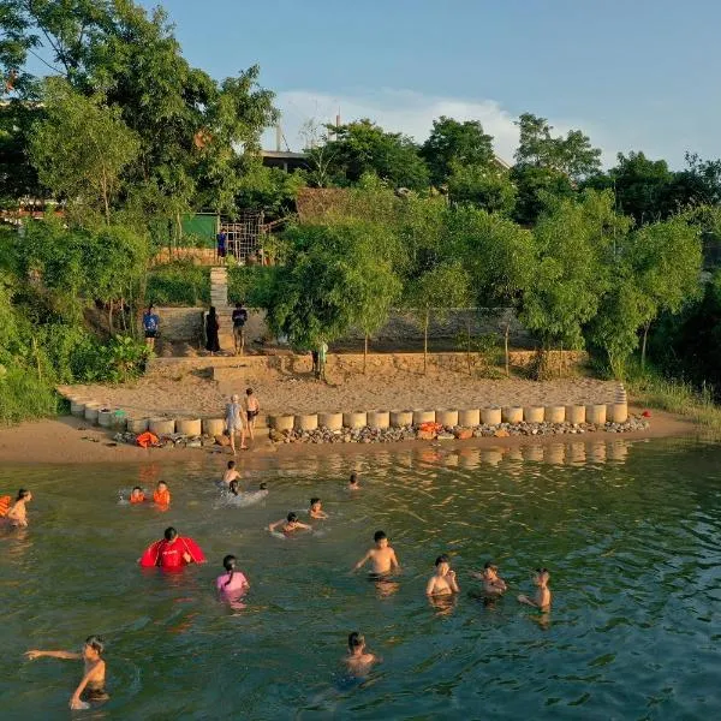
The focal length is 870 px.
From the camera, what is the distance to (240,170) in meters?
34.6

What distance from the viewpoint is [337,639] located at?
1191 centimetres

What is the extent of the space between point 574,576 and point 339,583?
3921 mm

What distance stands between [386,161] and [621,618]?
38.0m

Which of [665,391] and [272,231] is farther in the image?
[272,231]

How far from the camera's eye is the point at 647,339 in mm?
32844

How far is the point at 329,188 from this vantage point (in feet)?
144

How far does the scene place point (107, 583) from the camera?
1380 centimetres

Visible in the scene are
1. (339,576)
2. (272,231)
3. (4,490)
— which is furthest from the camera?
(272,231)

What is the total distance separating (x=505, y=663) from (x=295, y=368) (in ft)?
59.3

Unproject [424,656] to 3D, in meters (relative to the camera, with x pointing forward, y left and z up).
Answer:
(11.48, -0.85, -3.93)

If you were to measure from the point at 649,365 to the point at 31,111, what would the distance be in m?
24.8

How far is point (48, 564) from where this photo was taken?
1456cm

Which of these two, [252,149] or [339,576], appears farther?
[252,149]

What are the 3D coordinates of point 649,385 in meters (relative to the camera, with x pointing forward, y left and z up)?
(30.48, -10.18, -0.87)

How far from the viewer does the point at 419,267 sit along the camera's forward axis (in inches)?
1164

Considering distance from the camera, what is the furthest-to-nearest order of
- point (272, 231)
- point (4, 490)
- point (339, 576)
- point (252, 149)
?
1. point (272, 231)
2. point (252, 149)
3. point (4, 490)
4. point (339, 576)

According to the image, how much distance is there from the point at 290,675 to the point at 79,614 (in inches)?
143

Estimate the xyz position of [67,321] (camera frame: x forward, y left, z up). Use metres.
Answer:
(27.44, 9.28, 1.24)

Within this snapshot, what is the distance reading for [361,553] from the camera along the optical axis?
15484mm

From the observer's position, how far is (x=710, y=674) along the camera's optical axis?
36.5 ft

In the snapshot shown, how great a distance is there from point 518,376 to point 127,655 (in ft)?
68.5

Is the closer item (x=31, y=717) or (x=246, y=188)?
(x=31, y=717)
